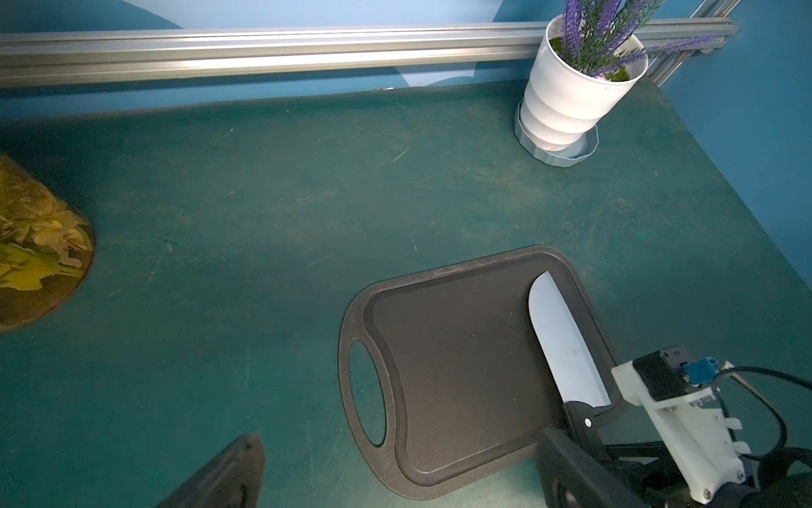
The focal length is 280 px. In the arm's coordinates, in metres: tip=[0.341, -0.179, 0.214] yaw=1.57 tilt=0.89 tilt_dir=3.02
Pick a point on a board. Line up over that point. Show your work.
Board: at (438, 373)
Spot straight below the gripper: (370, 411)
Error right in the picture ≈ 0.069 m
Error up in the picture ≈ 0.032 m
Picture right, in the arm's axes = (cos(yaw), sin(yaw)) = (cos(1.57), sin(1.57)) = (0.001, 1.000)
Picture up, in the arm's axes = (-sin(yaw), cos(yaw)) = (-1.000, 0.001)
Move = error right × picture right + error up × picture up = 0.069 × (0.001, 1.000) + 0.032 × (-1.000, 0.001) = (-0.032, 0.069) m
Target = tip + move = (0.341, -0.179) + (-0.032, 0.069) = (0.309, -0.110) m
Length of the move = √((-0.032)² + 0.069²) = 0.076 m
Lined up before moving (within 0.02 m)? 0.076 ≥ 0.02, so no
